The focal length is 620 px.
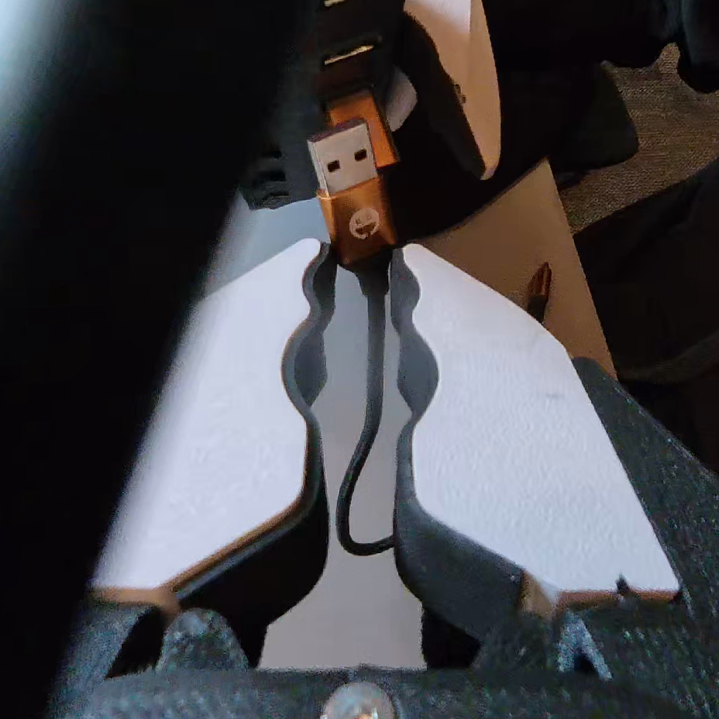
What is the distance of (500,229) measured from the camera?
323 mm

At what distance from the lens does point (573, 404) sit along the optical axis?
0.287ft

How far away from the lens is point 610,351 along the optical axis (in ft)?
1.074

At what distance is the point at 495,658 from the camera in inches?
2.39

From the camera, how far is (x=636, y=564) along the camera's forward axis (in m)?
0.068

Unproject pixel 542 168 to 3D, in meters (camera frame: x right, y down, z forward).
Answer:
(0.102, -0.109, 0.338)

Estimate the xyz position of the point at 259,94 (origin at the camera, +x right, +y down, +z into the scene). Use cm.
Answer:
(-0.9, -2.4, 5.4)

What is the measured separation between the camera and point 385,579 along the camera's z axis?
0.879ft

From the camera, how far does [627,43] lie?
0.338 meters

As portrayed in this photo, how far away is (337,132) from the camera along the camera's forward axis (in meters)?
0.133

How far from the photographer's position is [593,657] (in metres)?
0.062
